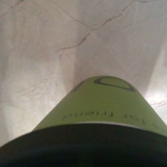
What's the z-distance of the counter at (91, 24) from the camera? around 13.2 cm
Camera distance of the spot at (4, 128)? around 17.3 cm
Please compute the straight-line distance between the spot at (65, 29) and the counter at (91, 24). around 2.1 cm
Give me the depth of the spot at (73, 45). around 13.9 cm
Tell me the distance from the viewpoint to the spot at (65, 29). around 13.6 cm
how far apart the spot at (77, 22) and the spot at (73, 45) around 1.8 cm
